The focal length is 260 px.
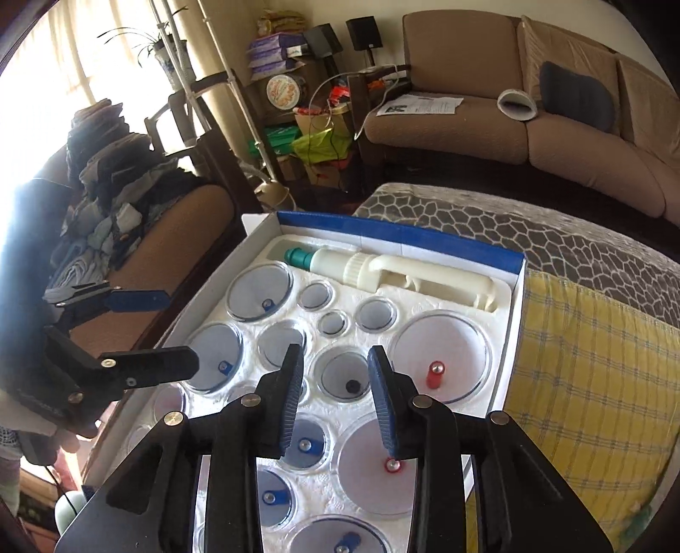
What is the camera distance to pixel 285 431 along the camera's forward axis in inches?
2.89

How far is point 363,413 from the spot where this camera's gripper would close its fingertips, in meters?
0.056

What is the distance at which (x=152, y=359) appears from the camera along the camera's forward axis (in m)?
0.098

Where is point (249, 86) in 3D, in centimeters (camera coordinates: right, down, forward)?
(-53.1, -123.3, 125.4)

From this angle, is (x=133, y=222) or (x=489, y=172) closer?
(x=133, y=222)

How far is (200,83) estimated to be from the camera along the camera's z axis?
27.71 inches

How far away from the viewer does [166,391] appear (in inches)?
7.61

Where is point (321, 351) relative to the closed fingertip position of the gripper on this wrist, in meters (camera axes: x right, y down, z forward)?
(-0.010, 0.015, 0.062)

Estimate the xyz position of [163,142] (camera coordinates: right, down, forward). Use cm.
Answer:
(-80.4, -65.9, 91.1)

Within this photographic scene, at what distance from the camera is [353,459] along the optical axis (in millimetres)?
133

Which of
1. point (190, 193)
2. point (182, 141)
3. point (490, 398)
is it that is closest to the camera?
point (490, 398)

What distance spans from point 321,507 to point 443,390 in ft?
0.353

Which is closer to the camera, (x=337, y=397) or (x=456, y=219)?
(x=337, y=397)

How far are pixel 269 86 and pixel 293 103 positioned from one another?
0.210m

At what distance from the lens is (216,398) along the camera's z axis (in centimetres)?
18.1

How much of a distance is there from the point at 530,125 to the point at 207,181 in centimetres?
111.6

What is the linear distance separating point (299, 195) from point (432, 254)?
125.7 cm

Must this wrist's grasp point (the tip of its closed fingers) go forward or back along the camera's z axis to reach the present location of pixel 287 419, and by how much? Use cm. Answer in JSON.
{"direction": "back", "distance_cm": 5.1}

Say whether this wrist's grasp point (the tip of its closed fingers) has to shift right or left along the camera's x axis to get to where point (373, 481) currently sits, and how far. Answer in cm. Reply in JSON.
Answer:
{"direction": "right", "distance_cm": 2.2}

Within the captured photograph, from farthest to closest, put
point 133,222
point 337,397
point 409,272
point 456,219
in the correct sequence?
point 133,222, point 456,219, point 409,272, point 337,397

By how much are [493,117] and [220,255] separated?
1.027 m

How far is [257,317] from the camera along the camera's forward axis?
22.6 centimetres

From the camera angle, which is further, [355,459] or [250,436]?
[355,459]

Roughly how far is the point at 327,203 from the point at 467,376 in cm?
118.2

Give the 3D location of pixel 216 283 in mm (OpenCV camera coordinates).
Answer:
(-122, 2, 252)

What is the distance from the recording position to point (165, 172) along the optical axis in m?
0.634

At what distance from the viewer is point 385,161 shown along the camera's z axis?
0.981m
